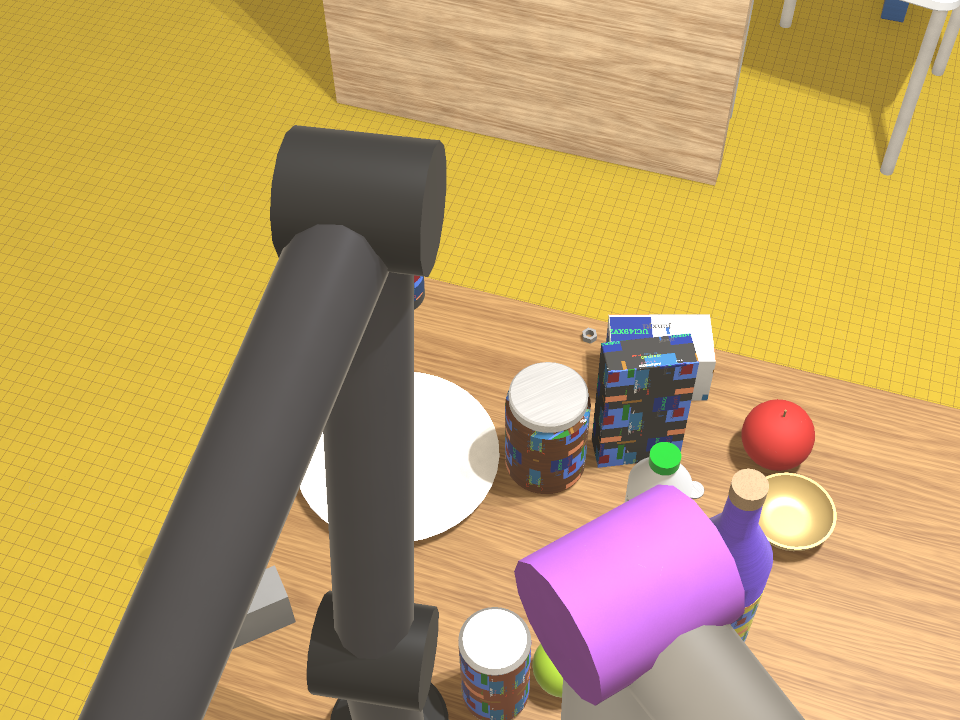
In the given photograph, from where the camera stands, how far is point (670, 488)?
69.8 centimetres

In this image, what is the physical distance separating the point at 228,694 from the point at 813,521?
0.631m

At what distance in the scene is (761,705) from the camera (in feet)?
2.211

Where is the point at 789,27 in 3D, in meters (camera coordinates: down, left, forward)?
(-0.817, -0.760, 3.026)

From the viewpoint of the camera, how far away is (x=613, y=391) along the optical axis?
1.251 m

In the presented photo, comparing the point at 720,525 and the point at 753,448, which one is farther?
the point at 753,448

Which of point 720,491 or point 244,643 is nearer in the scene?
point 244,643

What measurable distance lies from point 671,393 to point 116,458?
1350 mm

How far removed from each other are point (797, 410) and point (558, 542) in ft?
2.303

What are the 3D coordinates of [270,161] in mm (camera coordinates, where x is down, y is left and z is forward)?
(-446, 470, 2766)

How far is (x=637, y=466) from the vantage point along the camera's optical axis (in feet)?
3.986

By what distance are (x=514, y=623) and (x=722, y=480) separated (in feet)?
1.138

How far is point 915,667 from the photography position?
47.90 inches

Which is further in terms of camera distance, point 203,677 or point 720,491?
point 720,491

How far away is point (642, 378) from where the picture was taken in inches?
48.80

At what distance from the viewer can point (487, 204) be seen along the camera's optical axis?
2673 mm

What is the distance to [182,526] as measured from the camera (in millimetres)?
707
